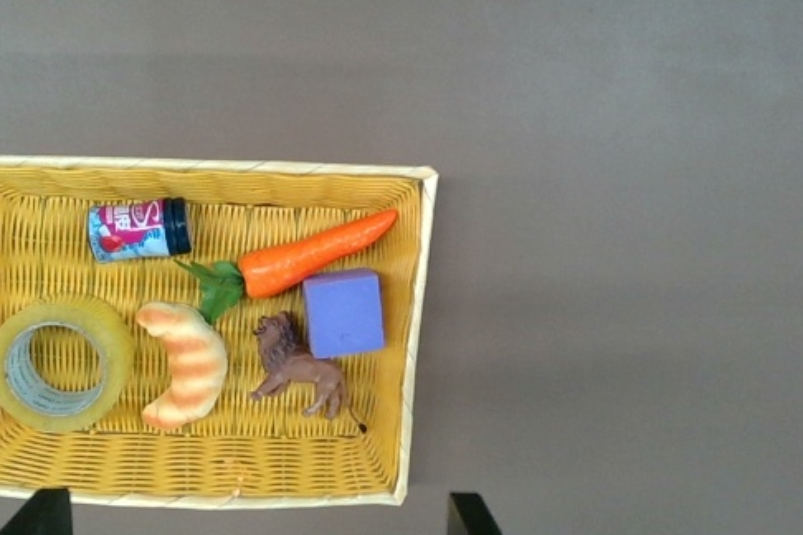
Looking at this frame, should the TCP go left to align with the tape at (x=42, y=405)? yes
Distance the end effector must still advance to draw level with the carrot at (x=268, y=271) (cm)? about 37.2cm
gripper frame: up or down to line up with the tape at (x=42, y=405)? down
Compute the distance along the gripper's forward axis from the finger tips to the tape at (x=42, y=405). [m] about 0.373m
